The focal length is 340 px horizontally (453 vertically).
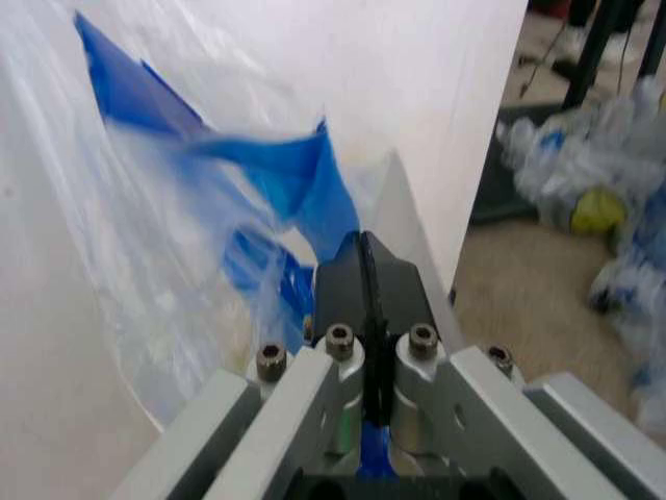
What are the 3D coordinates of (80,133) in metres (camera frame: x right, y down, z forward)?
(-0.164, -0.058, 0.217)

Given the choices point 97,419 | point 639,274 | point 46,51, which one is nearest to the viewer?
point 46,51

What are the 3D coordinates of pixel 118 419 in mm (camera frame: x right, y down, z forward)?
(-212, 123, 331)

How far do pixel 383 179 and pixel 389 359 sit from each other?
1.108 feet

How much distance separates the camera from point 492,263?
32.81 inches

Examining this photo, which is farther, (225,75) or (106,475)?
(106,475)

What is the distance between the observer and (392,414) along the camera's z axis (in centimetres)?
9.7

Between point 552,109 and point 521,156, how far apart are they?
1.527 feet

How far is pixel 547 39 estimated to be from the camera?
1.93 metres

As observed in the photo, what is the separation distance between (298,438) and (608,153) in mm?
1089

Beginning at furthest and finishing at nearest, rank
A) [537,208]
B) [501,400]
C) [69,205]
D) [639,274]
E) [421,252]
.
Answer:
[537,208] > [639,274] > [421,252] > [69,205] > [501,400]

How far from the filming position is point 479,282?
79.6 cm

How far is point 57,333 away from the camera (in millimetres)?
262

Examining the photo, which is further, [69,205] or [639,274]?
[639,274]

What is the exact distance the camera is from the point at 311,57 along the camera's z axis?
29.2 centimetres

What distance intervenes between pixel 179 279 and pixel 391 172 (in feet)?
0.86

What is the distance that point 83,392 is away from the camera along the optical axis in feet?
0.97

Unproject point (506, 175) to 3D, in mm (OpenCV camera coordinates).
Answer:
(480, -160, 929)

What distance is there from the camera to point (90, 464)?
1.097 feet

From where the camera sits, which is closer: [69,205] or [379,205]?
[69,205]

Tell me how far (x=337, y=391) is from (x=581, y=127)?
1.13 meters

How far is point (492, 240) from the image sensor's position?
0.88 metres

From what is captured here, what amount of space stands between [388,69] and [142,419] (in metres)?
0.37
